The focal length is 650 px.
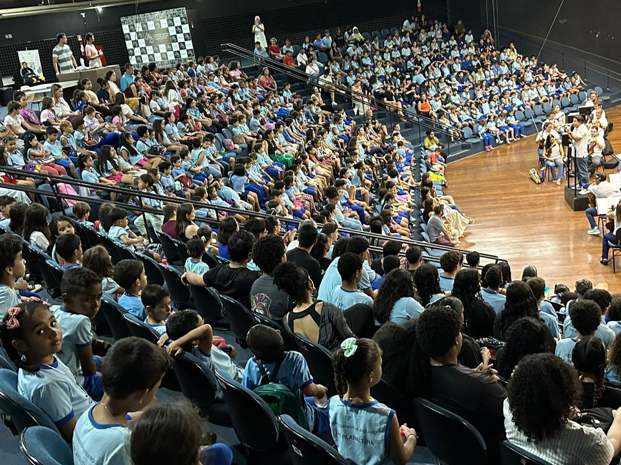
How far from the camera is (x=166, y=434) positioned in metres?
1.78

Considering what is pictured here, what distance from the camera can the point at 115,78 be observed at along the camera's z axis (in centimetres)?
1212

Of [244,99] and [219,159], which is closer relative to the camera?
[219,159]

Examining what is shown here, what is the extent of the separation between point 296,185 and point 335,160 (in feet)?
6.86

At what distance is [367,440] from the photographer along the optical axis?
99.5 inches

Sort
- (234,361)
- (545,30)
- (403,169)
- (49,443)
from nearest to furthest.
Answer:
(49,443)
(234,361)
(403,169)
(545,30)

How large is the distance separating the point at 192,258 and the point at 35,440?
2.86 meters

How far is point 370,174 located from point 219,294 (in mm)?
8649

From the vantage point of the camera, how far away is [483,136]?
54.7ft

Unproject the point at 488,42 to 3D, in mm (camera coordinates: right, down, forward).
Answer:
(5590, -5986, 20344)

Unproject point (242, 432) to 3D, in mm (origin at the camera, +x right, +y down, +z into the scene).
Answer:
(-299, 880, 2840)

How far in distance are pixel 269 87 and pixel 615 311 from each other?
38.9ft

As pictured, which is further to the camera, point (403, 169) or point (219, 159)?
point (403, 169)

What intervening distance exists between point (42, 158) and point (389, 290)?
561cm

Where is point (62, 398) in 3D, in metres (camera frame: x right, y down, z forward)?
(-0.97, 0.65, 2.54)

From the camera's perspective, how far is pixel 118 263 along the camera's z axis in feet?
13.1

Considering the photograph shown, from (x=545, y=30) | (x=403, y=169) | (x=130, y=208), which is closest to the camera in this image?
(x=130, y=208)

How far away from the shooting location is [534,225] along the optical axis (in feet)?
36.8

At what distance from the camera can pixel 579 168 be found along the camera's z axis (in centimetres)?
1226

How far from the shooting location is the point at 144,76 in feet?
42.5

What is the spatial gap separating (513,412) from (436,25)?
771 inches

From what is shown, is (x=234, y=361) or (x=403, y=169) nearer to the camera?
(x=234, y=361)

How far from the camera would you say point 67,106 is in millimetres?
10195
